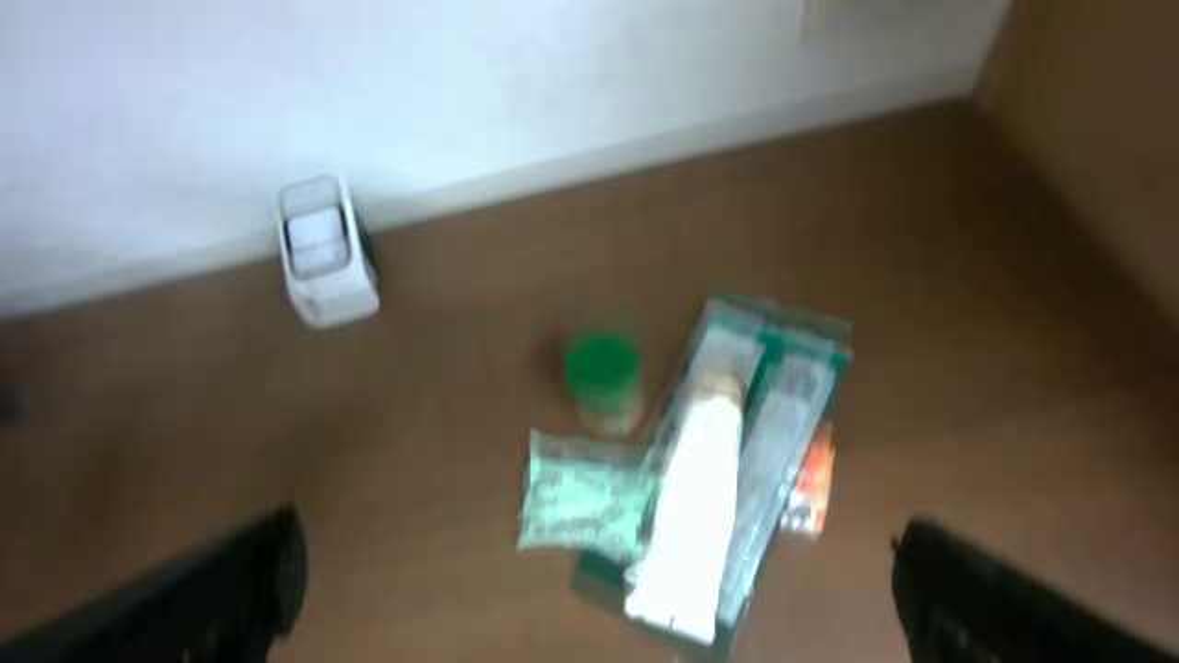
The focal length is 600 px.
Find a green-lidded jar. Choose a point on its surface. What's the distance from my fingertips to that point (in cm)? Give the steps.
Where the fingertips would meet: pixel (582, 548), depth ≈ 9.5 cm
Green-lidded jar: pixel (603, 367), depth ≈ 51.6 cm
Forward = object depth - fingertip depth = 51.6 - 9.5 = 42.1 cm
Right of the fingertips ≈ 1.7 cm
Down from the fingertips ≈ -0.2 cm
Straight-line distance = sqrt(forward^2 + right^2 + down^2) = sqrt(42.1^2 + 1.7^2 + (-0.2)^2) = 42.1 cm
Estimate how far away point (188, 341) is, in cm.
71.1
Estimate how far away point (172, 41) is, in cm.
55.8
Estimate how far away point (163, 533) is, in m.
0.58
